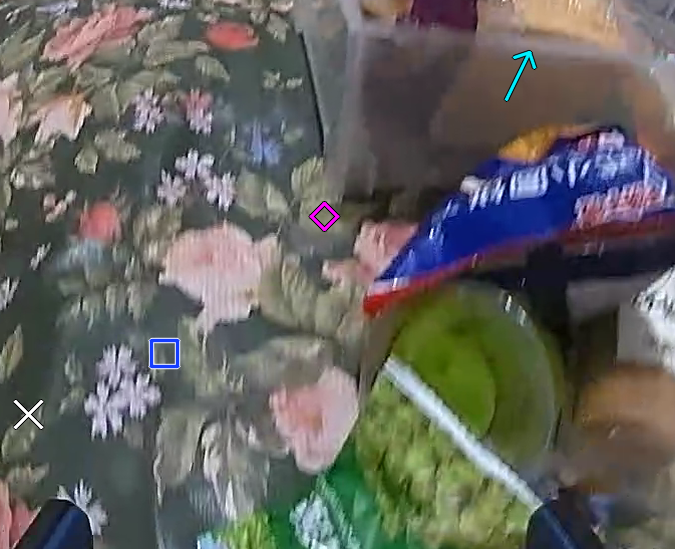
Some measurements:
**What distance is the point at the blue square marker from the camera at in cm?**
17.6 centimetres

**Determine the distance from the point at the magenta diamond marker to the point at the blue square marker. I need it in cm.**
8.4 centimetres

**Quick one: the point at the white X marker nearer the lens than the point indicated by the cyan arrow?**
Yes

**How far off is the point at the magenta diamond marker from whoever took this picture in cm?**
23.0 centimetres

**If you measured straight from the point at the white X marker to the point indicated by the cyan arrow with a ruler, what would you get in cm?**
19.3 centimetres

